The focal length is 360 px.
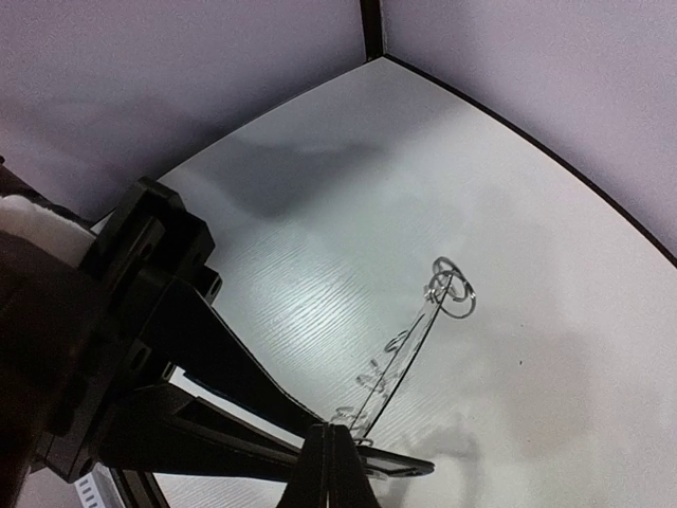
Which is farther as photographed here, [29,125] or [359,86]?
[359,86]

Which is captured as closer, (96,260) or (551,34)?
(96,260)

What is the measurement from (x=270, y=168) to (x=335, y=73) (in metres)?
0.33

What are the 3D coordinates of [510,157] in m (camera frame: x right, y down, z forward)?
(0.277, -0.149, 0.493)

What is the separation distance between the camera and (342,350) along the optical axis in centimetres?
38.3

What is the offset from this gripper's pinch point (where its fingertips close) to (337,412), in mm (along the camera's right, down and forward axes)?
(9, 109, 255)

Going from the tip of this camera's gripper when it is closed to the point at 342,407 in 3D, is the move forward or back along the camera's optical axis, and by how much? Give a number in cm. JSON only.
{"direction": "forward", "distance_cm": 25.6}

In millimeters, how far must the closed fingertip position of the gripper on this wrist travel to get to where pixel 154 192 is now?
87

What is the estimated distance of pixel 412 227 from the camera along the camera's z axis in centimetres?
45.4

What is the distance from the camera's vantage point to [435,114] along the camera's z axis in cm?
56.7

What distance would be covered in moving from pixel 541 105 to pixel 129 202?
58.5 centimetres

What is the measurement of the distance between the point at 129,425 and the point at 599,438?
16.48 inches

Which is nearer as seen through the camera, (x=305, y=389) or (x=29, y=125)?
(x=305, y=389)

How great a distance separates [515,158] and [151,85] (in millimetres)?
594

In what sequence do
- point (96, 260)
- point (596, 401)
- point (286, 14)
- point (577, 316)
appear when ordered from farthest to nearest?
point (286, 14) > point (577, 316) > point (596, 401) > point (96, 260)

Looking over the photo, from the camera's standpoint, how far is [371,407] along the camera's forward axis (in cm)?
34.4

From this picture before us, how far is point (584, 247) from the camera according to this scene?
0.39 m

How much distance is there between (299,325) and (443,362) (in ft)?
0.54

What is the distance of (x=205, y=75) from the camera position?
1.830ft

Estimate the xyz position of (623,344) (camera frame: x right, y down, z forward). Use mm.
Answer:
(347, 106, 320)

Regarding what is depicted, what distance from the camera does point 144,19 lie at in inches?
16.79

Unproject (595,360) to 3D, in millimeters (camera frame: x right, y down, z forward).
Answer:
(299, 119, 320)

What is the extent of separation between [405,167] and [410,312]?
0.22 meters

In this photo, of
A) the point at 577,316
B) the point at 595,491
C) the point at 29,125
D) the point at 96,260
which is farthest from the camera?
the point at 29,125

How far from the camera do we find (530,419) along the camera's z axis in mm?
306

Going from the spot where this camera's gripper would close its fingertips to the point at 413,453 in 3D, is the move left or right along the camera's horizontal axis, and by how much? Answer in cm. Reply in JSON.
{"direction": "right", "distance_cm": 8.2}

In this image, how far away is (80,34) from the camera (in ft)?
1.24
